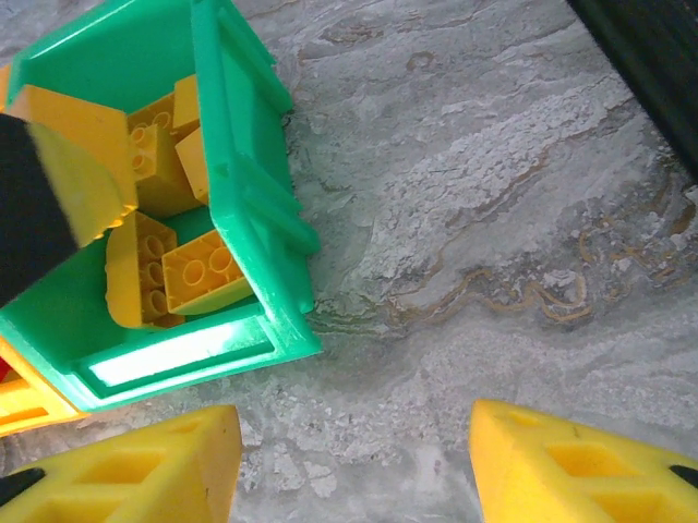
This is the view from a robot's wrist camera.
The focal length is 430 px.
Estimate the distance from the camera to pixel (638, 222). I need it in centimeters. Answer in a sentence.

In this image, the depth of pixel (638, 222) is roughly 16.3 centimetres.

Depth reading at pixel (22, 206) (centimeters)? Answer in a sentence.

The distance between the lens and pixel (22, 206) is 10.7 centimetres.

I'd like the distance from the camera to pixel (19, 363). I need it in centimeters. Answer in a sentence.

Judging by eye, pixel (19, 363) is 18.0 centimetres from the camera.

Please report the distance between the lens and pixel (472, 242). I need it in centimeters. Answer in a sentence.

Pixel (472, 242) sits 18.5 centimetres from the camera.

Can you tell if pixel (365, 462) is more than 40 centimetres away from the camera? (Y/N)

N

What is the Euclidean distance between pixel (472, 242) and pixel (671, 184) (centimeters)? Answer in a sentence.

The distance separating pixel (472, 242) and pixel (671, 184) is roughly 7.7 centimetres.

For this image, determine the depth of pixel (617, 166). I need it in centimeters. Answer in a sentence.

The camera's distance to pixel (617, 166) comes out to 17.2 centimetres.

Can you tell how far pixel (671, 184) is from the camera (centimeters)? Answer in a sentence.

Pixel (671, 184) appears at a camera distance of 16.2 centimetres.

